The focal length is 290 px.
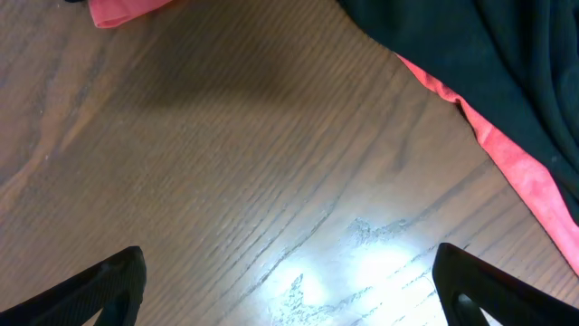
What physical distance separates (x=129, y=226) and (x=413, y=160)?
202 millimetres

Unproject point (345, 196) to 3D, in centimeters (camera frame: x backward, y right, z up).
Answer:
(-20.3, 4.0, -2.4)

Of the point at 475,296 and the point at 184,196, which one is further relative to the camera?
the point at 184,196

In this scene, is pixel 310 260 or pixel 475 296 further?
pixel 310 260

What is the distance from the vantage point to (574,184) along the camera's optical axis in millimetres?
193

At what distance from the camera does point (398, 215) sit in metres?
0.205

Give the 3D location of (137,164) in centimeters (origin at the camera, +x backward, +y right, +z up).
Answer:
(-19.9, -10.2, -0.2)

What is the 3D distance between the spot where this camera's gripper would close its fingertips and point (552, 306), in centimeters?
6.5

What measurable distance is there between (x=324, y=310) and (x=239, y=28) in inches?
8.01

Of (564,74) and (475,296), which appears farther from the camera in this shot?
(564,74)

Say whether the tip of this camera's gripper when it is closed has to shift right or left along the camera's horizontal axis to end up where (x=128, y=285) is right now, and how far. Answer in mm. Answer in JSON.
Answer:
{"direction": "left", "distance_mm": 47}

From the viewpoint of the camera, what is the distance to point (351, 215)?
0.204 metres

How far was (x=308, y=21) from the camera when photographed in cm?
19.0

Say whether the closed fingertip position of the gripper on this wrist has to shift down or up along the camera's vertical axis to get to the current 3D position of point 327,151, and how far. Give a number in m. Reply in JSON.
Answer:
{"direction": "up", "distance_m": 0.042}

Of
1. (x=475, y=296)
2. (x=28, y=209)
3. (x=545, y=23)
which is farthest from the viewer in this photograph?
(x=28, y=209)

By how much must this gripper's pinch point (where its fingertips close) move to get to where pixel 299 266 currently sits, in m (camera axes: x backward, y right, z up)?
(-0.113, 0.009, -0.039)

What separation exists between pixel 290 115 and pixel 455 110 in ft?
0.366

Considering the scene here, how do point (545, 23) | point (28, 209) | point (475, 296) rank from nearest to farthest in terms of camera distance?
point (475, 296) → point (545, 23) → point (28, 209)

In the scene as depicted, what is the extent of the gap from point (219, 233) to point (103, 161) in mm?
93

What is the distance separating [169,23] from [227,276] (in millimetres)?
176

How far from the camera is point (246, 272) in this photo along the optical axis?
0.208 metres

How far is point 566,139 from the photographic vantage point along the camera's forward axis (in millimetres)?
180

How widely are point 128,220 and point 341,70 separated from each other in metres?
0.179

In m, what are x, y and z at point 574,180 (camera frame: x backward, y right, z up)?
(-0.192, 0.190, -0.012)

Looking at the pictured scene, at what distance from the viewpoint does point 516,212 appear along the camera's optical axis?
20.5 centimetres

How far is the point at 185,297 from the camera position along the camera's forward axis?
21.0cm

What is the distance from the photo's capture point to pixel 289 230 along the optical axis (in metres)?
0.205
